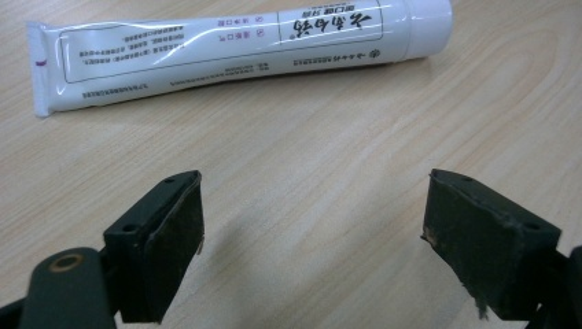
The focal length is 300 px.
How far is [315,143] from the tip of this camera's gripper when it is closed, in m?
0.026

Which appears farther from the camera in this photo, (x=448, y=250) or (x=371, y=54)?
(x=371, y=54)

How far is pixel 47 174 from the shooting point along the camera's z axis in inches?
5.14

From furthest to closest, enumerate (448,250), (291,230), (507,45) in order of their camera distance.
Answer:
(507,45) → (291,230) → (448,250)

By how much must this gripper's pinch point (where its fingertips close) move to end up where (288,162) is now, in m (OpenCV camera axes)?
(-0.011, -0.008, 0.016)

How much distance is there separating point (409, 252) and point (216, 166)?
3.35 inches

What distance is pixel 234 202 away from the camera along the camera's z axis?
0.399ft

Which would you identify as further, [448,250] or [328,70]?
[328,70]

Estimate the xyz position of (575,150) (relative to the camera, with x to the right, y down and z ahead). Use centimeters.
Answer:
(12.2, -0.6, 12.7)

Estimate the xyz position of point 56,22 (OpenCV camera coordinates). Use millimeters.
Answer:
(-142, -86, 179)

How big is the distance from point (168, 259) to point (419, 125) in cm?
11.6

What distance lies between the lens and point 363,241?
11.2 centimetres

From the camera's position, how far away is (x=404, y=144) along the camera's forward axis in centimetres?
13.1

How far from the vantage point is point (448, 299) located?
102 millimetres

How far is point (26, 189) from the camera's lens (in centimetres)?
12.7

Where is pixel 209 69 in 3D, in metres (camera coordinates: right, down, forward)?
(-0.037, -0.044, 0.136)

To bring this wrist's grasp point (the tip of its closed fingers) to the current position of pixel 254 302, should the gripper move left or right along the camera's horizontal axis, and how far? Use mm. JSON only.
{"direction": "left", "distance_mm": 22}

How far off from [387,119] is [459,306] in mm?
79

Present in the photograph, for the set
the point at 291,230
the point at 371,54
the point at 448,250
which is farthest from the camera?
the point at 371,54

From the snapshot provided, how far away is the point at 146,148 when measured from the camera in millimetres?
135

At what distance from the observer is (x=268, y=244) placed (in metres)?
0.113

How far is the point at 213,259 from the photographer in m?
0.111

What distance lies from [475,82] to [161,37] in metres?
0.152

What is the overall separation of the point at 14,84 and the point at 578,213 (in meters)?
0.267

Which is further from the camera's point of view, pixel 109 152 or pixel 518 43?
pixel 518 43

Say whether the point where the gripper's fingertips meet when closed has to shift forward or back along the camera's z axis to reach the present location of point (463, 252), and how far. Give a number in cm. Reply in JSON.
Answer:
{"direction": "back", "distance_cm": 4.0}

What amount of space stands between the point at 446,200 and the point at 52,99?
17.3 cm
